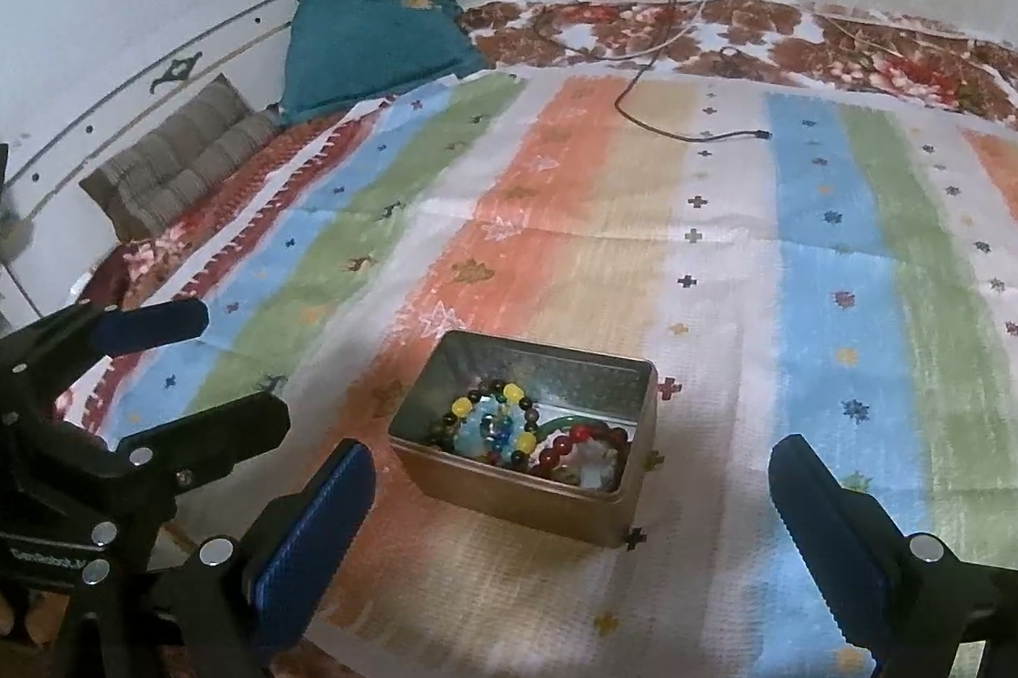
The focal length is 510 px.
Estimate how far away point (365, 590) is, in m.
0.247
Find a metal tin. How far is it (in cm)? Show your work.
Pixel: (597, 385)
Opposite edges: (499, 517), (543, 345)
Size in the image = √((543 - 499)² + (517 - 345)²) = 178 px
Physical size ≈ 10.9 cm
Depth = focal length × physical size / size in the image = 510 × 10.9 / 178 = 31.2 cm
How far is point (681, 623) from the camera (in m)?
0.228
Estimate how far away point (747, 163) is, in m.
0.545
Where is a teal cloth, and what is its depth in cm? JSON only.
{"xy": [364, 36], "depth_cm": 84.2}
